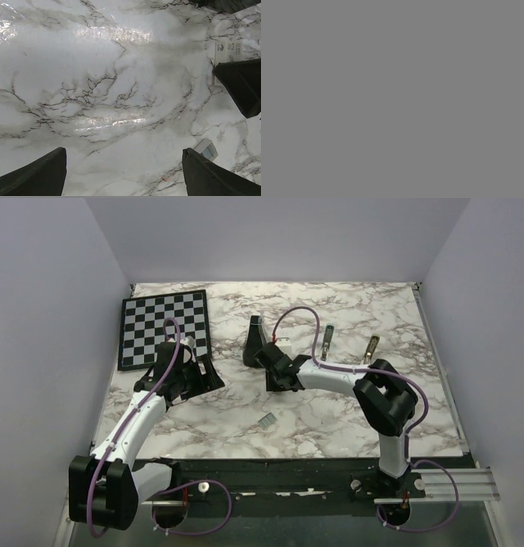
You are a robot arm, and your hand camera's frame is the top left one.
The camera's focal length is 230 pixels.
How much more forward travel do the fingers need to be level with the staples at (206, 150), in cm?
About 9.9 cm.
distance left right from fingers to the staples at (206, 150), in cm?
Right 10.9 cm.
